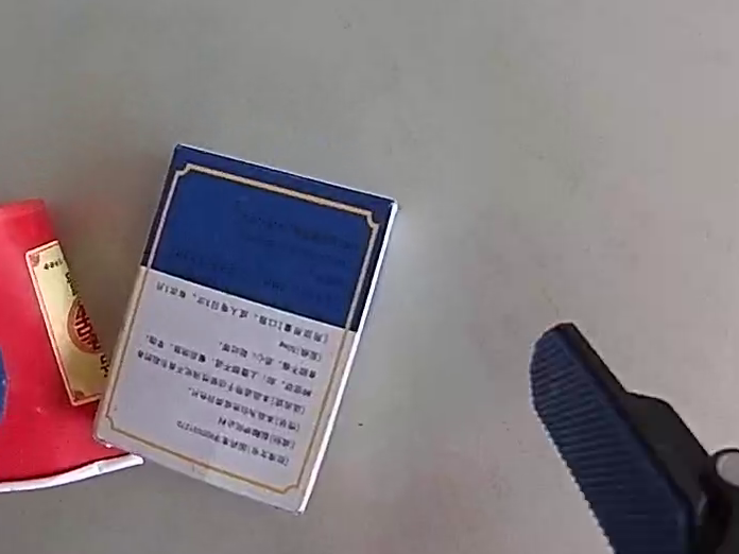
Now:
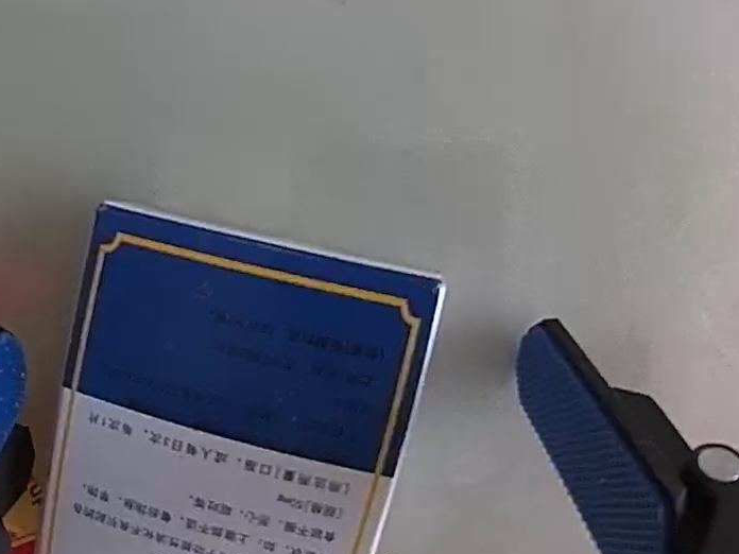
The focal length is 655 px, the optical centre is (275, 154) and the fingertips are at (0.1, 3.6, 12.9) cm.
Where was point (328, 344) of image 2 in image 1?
[318, 238]
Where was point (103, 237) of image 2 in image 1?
[178, 166]
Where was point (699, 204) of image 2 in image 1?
[592, 170]
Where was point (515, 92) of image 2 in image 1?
[459, 85]
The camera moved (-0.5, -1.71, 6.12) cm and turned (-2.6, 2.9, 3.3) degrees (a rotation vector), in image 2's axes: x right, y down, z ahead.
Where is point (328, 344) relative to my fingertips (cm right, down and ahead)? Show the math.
Same point in image 1: (318, 238)
Lens distortion: small
With the camera's turn undone = (318, 238) rotated by (2.6, -2.9, -3.3) degrees = (289, 206)
Parallax in y = 206 - 344 = -138 px
Pixels from centre = 206 - 154 = 52 px
Depth = (focal length * move down - pixels from centre * move ahead) / parallax = (655 * (-1.71) - 52 * 6.12) / (-138) = (-1120.05 - 318.24) / (-138) = -1438.29 / (-138) = 10.4 cm
Right of the camera = (x - centre x) * depth / focal length = (328 - 275) * 10.4 / 655 = 0.8 cm
Down from the camera = (y - centre y) * depth / focal length = (344 - 154) * 10.4 / 655 = 3.0 cm
Offset = (right, down, depth) - fingertips = (0.8, 3.0, 10.4) - (0.1, 3.6, 12.9) = (0.7, -0.6, -2.5) cm
Between the fingers? maybe
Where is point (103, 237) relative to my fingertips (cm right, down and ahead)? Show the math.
Same point in image 1: (178, 166)
Lens distortion: small
With the camera's turn undone = (178, 166) rotated by (2.6, -2.9, -3.3) degrees = (144, 143)
Parallax in y = 143 - 237 = -94 px
Pixels from centre = 143 - 154 = -11 px
Depth = (focal length * move down - pixels from centre * move ahead) / parallax = (655 * (-1.71) - (-11) * 6.12) / (-94) = (-1120.05 - (-67.32)) / (-94) = -1052.73 / (-94) = 11.2 cm
Right of the camera = (x - centre x) * depth / focal length = (103 - 275) * 11.2 / 655 = -2.9 cm
Down from the camera = (y - centre y) * depth / focal length = (237 - 154) * 11.2 / 655 = 1.4 cm
Offset = (right, down, depth) - fingertips = (-2.9, 1.4, 11.2) - (0.1, 3.6, 12.9) = (-3.0, -2.2, -1.7) cm
Between the fingers? no
